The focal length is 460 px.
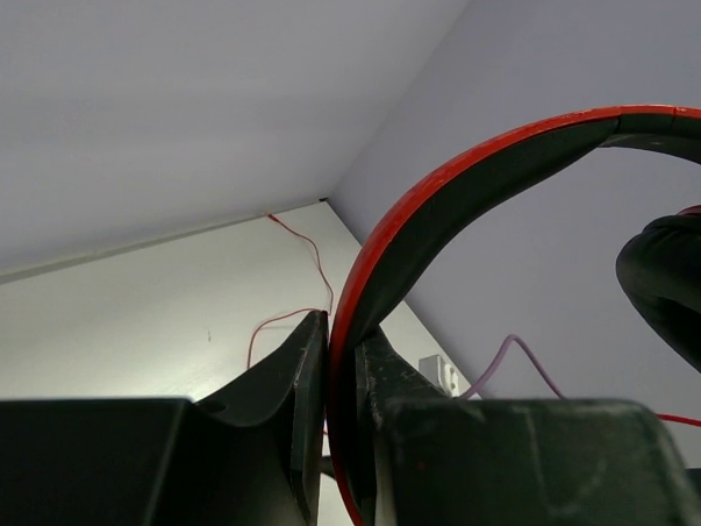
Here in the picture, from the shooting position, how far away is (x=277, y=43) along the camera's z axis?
0.600 metres

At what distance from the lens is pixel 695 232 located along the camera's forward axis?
0.418 ft

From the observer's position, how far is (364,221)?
106.9 cm

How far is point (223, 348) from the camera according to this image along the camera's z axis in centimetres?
72.4

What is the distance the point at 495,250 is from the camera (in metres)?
0.886

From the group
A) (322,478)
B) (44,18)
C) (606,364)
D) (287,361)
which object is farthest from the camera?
(606,364)

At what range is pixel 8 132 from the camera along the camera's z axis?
0.465 metres

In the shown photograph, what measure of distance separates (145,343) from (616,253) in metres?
0.763

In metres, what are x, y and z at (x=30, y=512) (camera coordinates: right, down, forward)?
(-0.020, 0.016, 0.029)

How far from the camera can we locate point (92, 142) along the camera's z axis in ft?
1.778

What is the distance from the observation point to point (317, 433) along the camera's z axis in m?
0.110

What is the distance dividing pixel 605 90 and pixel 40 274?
0.885 m

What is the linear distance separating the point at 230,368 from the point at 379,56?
567 mm

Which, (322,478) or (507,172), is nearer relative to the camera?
(507,172)

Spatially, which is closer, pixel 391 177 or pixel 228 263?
pixel 228 263

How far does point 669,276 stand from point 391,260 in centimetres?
8.5

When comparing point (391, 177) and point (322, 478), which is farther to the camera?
point (391, 177)

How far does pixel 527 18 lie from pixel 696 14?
0.233m

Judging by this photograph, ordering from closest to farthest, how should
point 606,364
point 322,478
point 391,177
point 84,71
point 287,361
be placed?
point 287,361, point 84,71, point 322,478, point 606,364, point 391,177

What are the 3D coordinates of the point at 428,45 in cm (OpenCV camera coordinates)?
(14.3, -39.8, 83.4)

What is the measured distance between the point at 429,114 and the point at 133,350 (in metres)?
0.673

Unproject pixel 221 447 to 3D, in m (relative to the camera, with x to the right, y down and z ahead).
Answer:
(-0.011, 0.016, 0.039)

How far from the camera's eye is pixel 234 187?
814 millimetres
